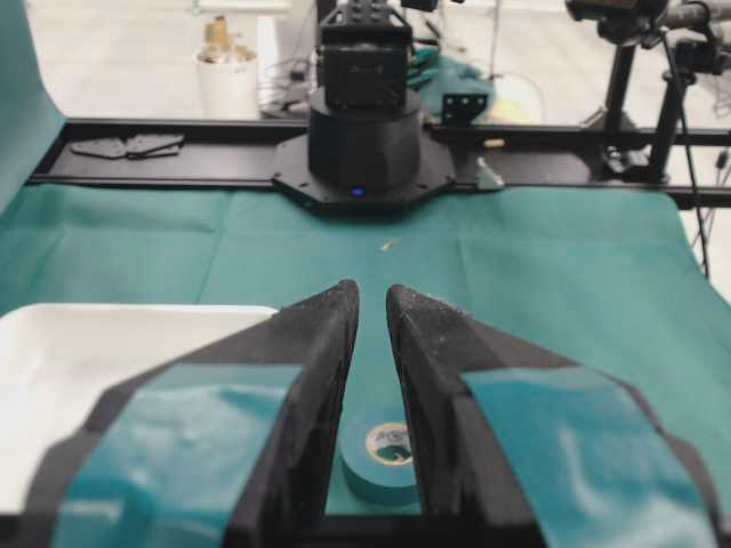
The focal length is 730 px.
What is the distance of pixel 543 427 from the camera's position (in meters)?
0.081

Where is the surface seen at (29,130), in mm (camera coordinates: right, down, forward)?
(-342, -145, 761)

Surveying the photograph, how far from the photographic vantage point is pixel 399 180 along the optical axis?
0.781 meters

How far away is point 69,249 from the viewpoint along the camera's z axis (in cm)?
70.8

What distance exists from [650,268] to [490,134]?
0.310 m

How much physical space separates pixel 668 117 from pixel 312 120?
0.409 meters

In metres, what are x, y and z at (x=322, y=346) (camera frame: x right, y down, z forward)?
(-0.005, 0.012, 0.116)

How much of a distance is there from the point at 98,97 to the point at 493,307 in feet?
8.508

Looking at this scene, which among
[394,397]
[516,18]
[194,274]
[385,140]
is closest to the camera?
[394,397]

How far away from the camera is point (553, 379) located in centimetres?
8.9

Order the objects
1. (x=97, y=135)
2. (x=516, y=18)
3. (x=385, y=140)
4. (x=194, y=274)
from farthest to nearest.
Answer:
(x=516, y=18) → (x=97, y=135) → (x=385, y=140) → (x=194, y=274)

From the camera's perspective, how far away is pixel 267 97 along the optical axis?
2.440 meters

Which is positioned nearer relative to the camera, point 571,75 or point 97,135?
point 97,135

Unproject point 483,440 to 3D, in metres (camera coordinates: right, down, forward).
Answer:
(0.015, 0.020, 0.085)

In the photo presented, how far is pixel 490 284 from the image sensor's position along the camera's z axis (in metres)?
0.672

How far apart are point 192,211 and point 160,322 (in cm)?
24.1

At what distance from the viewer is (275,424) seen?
0.295ft

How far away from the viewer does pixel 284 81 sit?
2585mm

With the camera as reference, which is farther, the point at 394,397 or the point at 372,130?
the point at 372,130

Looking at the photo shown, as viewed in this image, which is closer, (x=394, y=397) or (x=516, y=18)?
(x=394, y=397)

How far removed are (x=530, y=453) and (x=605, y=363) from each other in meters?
0.536

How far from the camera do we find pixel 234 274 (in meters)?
0.677

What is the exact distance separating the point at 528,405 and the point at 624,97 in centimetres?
91.3
